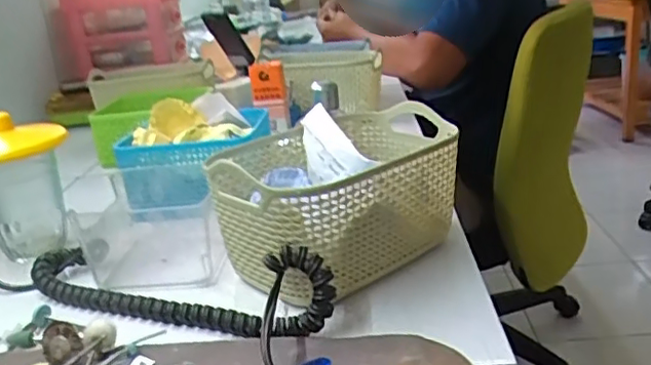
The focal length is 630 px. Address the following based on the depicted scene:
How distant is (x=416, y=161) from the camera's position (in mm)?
390

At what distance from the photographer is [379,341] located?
1.117ft

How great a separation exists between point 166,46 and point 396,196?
81.2 cm

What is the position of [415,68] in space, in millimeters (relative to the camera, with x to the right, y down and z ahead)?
(166, -211, 1152)

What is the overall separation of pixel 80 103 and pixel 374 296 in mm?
729

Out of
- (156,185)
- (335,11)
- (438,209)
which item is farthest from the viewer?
(335,11)

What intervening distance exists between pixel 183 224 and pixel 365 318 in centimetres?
18.6

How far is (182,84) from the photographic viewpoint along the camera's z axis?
828 mm

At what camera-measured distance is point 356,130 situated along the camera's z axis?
507 millimetres

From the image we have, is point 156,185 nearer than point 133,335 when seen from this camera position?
No

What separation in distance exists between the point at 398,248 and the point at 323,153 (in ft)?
0.285

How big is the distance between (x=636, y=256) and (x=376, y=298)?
184.8 centimetres

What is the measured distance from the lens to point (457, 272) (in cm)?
42.8

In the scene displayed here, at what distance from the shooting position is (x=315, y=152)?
1.471 feet

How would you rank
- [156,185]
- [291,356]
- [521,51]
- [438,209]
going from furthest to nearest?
[521,51], [156,185], [438,209], [291,356]

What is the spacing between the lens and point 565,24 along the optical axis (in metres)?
1.147

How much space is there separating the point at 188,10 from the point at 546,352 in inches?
72.80

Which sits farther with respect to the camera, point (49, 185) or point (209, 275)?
point (49, 185)

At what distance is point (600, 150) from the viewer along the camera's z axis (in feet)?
8.294

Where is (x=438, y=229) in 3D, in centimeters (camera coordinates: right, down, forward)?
(7.9, 3.3, 43.5)

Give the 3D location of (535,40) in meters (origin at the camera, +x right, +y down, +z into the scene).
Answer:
(0.377, -0.255, 1.121)

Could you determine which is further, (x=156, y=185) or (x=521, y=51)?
(x=521, y=51)

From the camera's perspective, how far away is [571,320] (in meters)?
1.632
